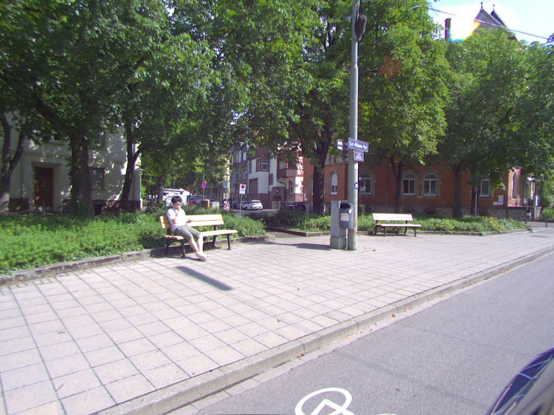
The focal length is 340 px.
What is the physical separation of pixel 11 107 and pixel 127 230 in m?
5.08

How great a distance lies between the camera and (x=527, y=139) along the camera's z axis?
58.5ft

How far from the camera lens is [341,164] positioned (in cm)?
3587

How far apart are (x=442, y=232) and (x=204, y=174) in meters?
37.6

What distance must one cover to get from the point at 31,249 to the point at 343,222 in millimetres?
7190

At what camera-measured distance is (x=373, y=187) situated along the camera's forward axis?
35.8 metres

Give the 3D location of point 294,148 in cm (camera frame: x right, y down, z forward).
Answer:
(88, -286, 1733)

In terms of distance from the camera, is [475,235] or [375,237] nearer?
[375,237]

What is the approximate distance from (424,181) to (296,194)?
22.1 metres

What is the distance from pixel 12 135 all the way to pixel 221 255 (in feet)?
71.5

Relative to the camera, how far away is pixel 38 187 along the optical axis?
23.1 m

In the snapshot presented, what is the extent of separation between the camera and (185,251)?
7271 millimetres

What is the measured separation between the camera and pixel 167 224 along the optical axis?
735 cm

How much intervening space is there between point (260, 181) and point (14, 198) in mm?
40617

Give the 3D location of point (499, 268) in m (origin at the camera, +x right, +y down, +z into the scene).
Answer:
(5.23, 1.38, 8.54)

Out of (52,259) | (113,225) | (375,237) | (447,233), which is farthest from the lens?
(447,233)

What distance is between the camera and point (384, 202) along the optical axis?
117 ft

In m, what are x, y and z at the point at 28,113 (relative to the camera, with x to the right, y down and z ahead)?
(-7.27, -2.65, 9.51)

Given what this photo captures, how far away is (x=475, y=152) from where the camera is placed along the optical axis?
19092 mm

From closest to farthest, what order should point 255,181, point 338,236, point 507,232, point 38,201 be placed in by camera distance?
1. point 338,236
2. point 507,232
3. point 38,201
4. point 255,181

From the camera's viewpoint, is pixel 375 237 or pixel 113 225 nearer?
pixel 113 225

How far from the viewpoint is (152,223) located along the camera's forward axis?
27.2 feet

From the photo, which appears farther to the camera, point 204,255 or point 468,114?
point 468,114
